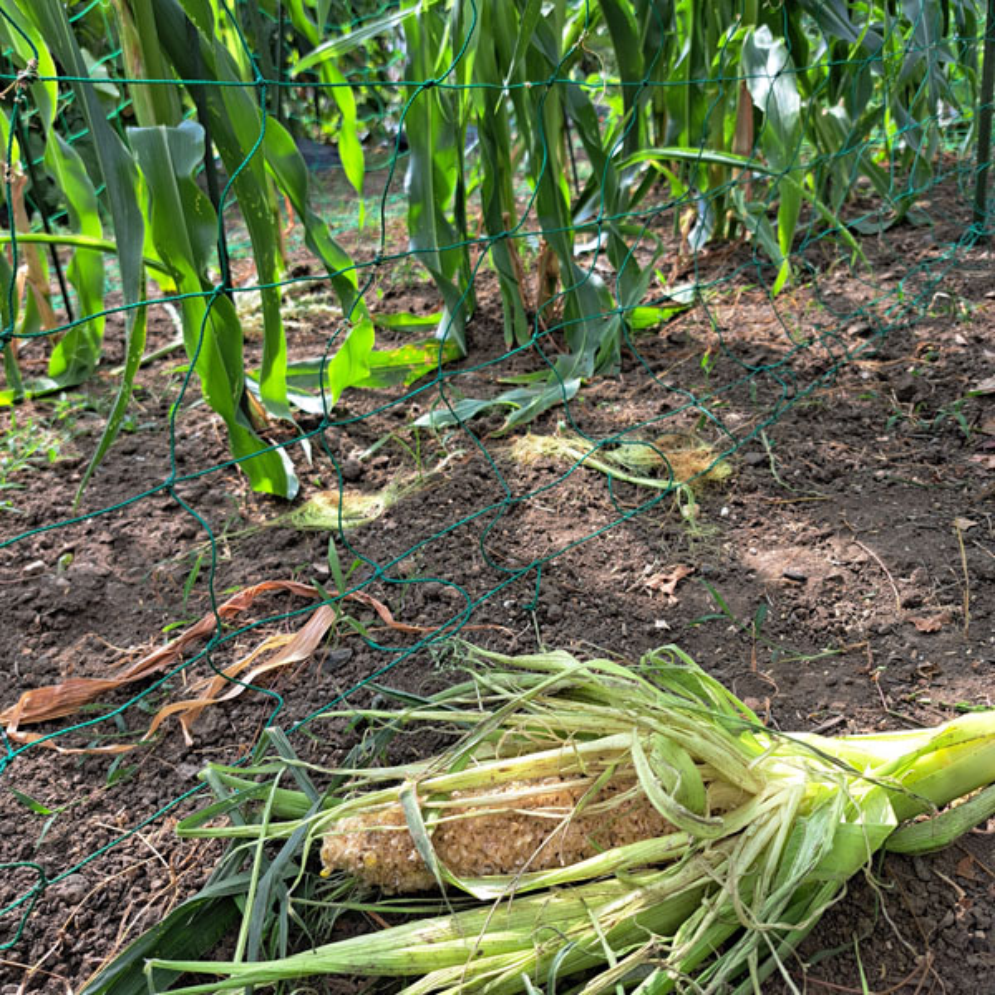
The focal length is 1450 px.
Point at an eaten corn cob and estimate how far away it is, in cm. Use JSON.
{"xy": [495, 831], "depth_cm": 62.3}
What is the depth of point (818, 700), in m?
0.728
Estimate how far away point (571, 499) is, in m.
0.896
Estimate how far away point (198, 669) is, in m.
0.769
